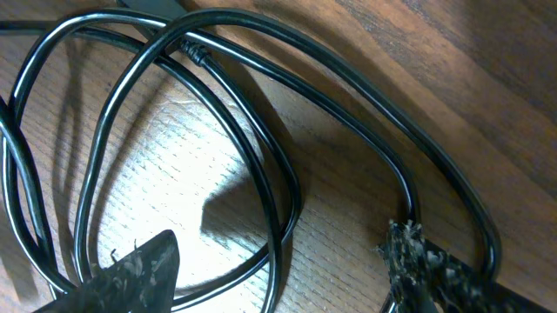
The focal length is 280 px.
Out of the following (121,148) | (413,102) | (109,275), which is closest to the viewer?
(109,275)

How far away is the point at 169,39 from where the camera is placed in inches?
3.40

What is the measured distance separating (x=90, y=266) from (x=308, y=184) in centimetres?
10.2

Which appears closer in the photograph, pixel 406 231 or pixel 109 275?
pixel 109 275

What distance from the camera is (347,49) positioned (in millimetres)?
88

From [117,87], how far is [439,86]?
4.07 inches

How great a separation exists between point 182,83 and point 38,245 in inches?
3.65

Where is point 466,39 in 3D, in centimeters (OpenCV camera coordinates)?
(5.6, -3.4, 8.2)

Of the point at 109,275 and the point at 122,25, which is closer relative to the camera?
the point at 109,275

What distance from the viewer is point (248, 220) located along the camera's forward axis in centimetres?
10.5

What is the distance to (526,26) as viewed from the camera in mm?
79

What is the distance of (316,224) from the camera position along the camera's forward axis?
0.100 meters

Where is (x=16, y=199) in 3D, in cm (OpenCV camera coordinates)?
(-10.4, 1.8, 11.2)

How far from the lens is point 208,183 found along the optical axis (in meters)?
0.105

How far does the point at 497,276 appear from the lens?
0.091 metres

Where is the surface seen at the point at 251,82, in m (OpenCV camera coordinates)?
(-0.008, -0.025, 0.095)

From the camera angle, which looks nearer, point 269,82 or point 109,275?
point 109,275

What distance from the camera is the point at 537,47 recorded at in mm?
80

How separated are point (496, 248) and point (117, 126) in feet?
0.452

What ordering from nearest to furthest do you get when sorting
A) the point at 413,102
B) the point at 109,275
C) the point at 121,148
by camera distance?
the point at 109,275 → the point at 413,102 → the point at 121,148

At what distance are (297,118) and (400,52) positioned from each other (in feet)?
0.123

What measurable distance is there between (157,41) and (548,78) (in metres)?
0.115

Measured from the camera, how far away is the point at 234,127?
97 millimetres
